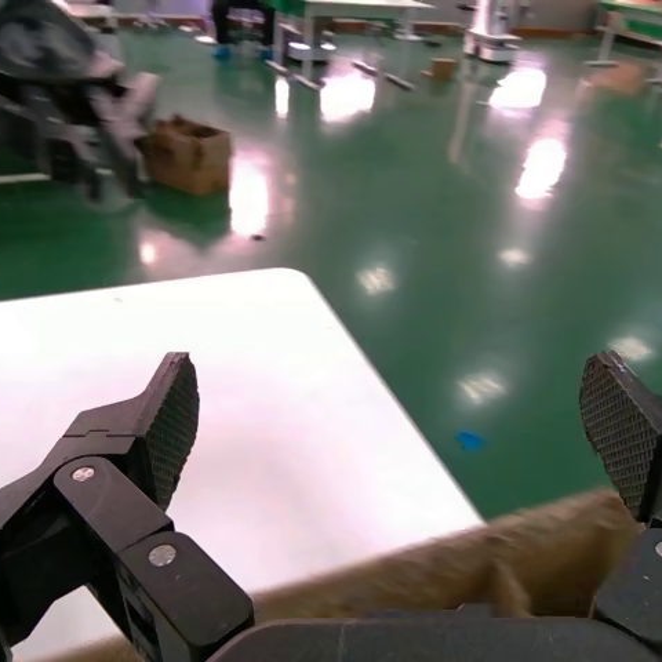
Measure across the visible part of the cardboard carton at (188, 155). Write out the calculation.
Actual size ≈ 28.6 cm
Opposite edges: (178, 187), (199, 123)
Apparent size = sqrt((199 - 178)^2 + (187 - 123)^2) = 67 px
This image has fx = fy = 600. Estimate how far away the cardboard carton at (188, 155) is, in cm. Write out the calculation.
Distance from the camera = focal length * actual size / apparent size = 600 * 28.6 / 67 = 256.1 cm
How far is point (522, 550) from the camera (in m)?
0.364
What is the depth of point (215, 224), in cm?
230.2
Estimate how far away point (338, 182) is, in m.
2.741
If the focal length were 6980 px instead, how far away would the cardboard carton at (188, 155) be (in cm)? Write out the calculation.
Distance from the camera = focal length * actual size / apparent size = 6980 * 28.6 / 67 = 2979.5 cm
